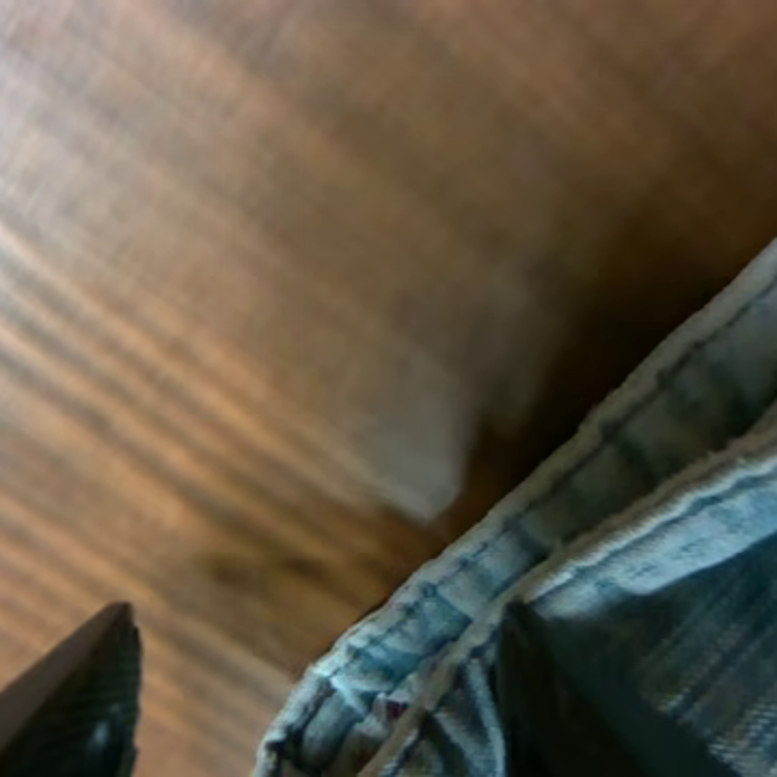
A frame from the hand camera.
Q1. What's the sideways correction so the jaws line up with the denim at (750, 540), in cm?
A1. right by 6.0

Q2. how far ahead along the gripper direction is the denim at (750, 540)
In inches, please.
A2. 0.3

